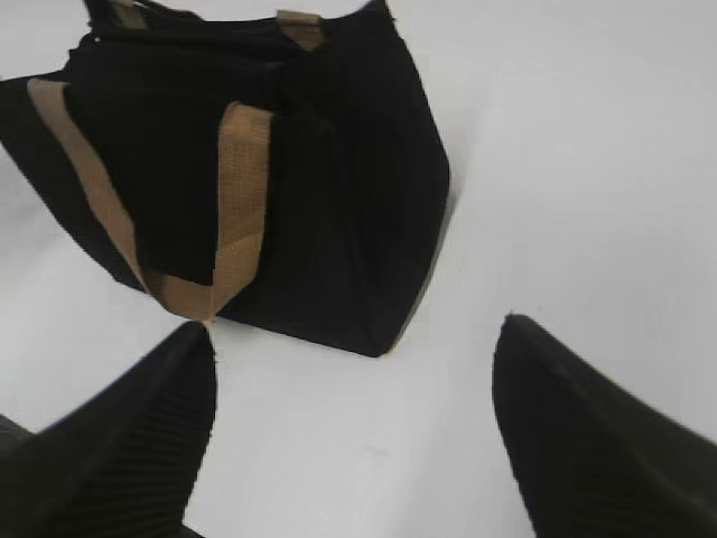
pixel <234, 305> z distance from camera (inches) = 14.0
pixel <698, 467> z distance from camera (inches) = 2.6
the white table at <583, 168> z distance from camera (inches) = 16.3
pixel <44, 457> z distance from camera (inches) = 2.8
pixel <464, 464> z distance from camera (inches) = 12.8
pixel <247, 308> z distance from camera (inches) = 13.9
